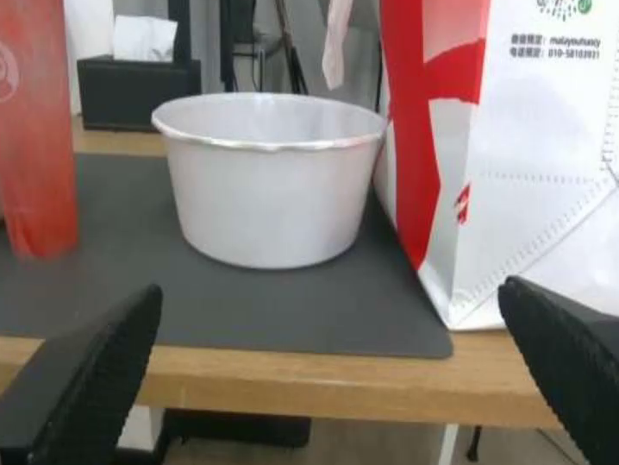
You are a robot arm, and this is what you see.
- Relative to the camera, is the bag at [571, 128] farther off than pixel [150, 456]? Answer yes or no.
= no
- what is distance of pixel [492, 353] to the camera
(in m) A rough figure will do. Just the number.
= 0.29
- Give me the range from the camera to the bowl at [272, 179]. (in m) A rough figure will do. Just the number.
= 0.34
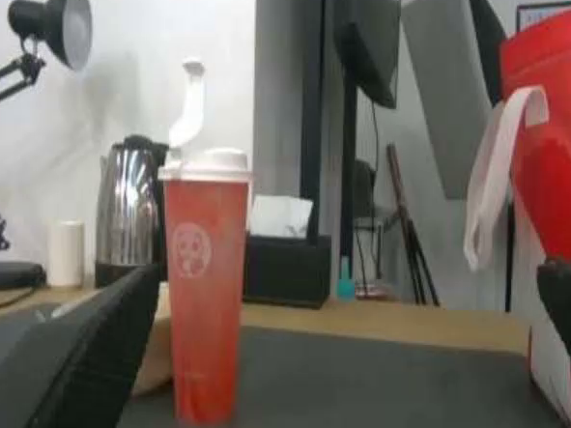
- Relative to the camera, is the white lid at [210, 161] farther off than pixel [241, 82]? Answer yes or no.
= no
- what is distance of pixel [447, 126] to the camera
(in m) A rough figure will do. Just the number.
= 1.90
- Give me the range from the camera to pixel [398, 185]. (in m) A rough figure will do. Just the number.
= 2.79
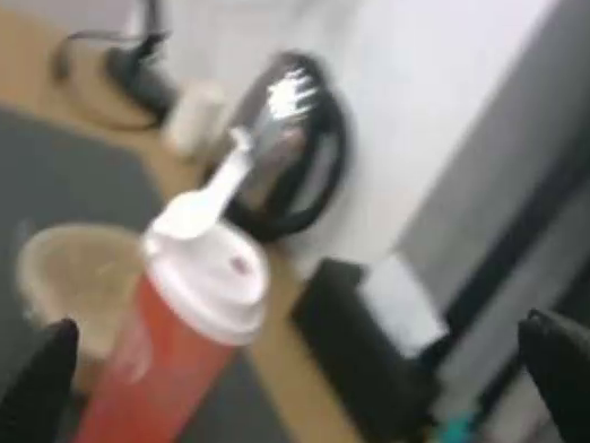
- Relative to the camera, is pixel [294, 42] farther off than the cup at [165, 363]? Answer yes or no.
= yes
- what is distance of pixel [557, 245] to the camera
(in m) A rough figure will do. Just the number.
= 1.23
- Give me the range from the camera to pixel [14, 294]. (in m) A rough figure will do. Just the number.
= 0.49
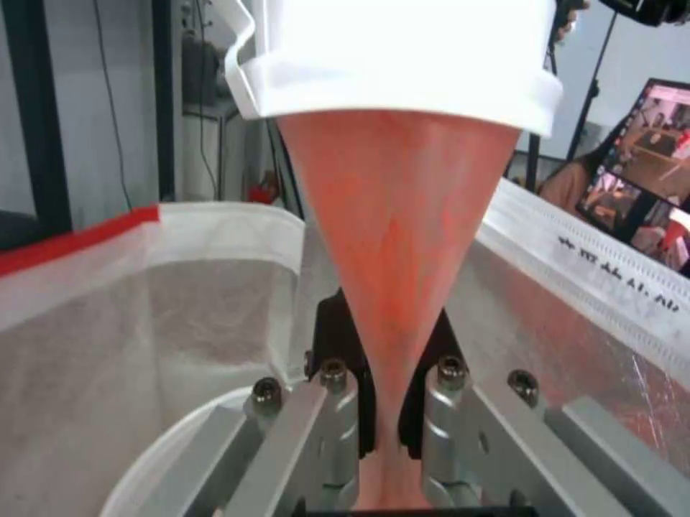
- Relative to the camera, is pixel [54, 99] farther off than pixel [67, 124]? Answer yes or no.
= no
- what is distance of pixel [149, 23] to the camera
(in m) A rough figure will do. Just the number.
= 1.03
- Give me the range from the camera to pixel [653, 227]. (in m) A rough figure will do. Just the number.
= 1.14
